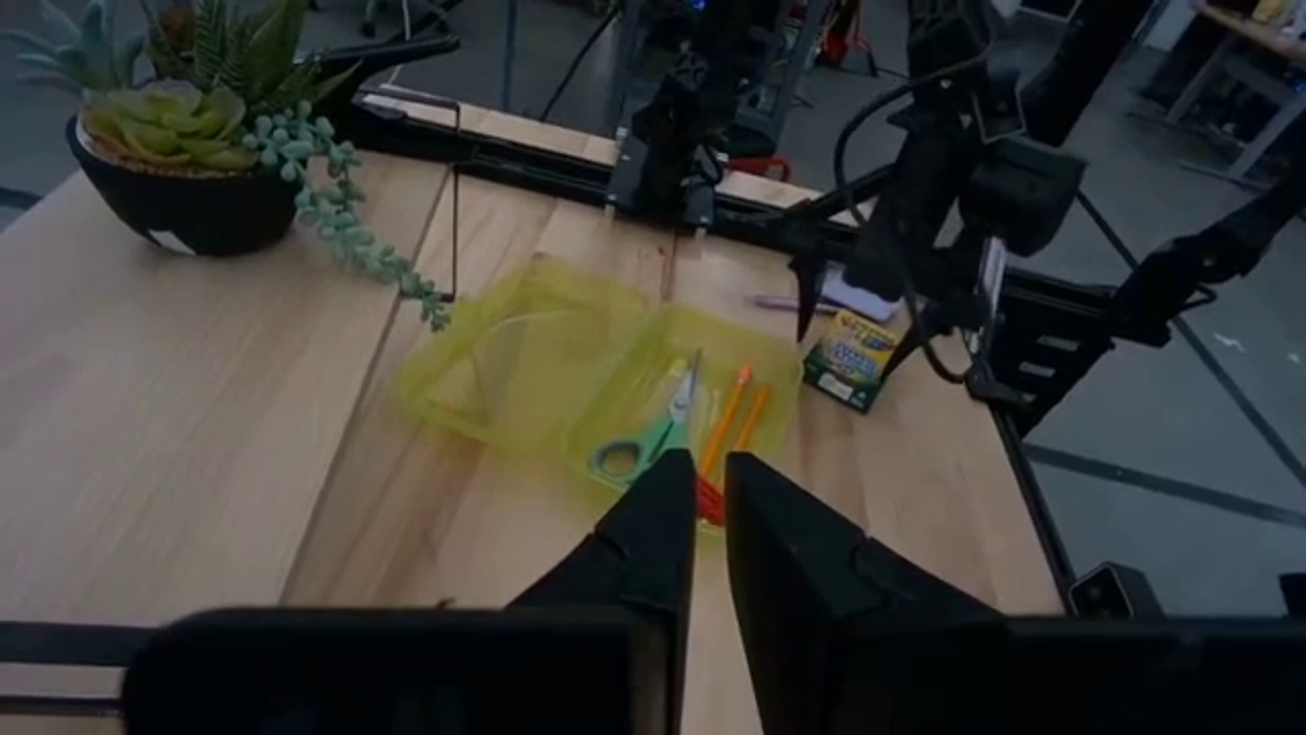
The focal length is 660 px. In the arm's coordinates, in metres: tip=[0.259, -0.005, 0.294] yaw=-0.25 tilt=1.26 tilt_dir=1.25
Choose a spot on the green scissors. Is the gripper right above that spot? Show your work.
Green scissors: pixel (637, 450)
Spot straight below the gripper: below the image
Offset right in the image ≈ 0.033 m
Offset up in the image ≈ 0.287 m
Image right, in the arm's axes = (cos(yaw), sin(yaw)) = (cos(-0.25), sin(-0.25)) = (0.969, -0.247)
Image up, in the arm's axes = (-sin(yaw), cos(yaw)) = (0.247, 0.969)
Move = offset right × image right + offset up × image up = 0.033 × (0.969, -0.247) + 0.287 × (0.247, 0.969) = (0.103, 0.270) m
Goal = tip + move = (0.259, -0.005) + (0.103, 0.270) = (0.362, 0.265) m
Distance to move = √(0.103² + 0.270²) = 0.289 m
Lined up (within 0.02 m)? 0.289 ≥ 0.02, so no
